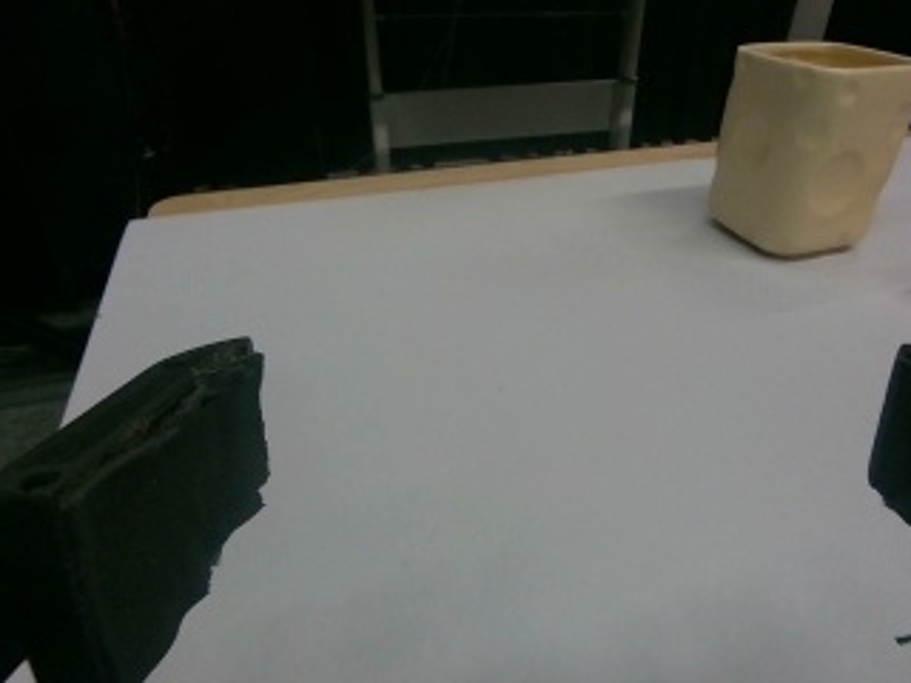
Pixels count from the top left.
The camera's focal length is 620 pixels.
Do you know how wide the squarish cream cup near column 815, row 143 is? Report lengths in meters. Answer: 0.10 metres
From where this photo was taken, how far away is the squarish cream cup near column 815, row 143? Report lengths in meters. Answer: 0.33 metres
